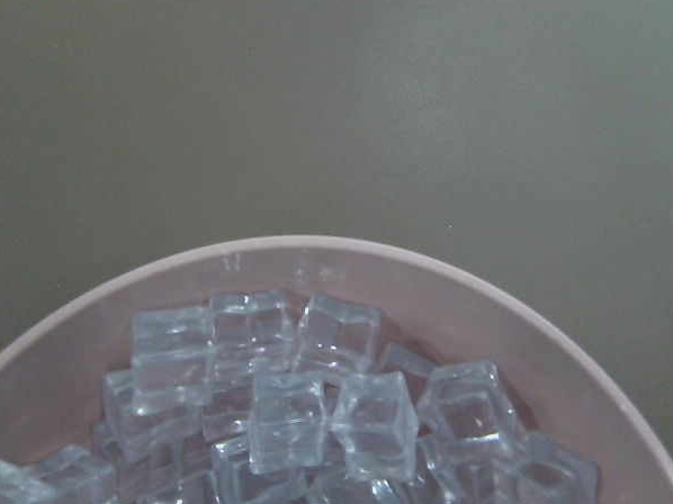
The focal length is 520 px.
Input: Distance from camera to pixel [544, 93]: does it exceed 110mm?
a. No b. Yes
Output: b
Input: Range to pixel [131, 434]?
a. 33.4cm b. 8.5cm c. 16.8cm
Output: c
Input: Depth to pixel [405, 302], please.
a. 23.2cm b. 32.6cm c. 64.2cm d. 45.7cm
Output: a
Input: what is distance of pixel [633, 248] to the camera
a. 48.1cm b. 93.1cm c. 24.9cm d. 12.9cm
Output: c
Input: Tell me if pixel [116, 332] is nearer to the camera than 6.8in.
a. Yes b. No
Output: b
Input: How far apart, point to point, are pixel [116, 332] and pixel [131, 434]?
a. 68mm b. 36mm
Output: a
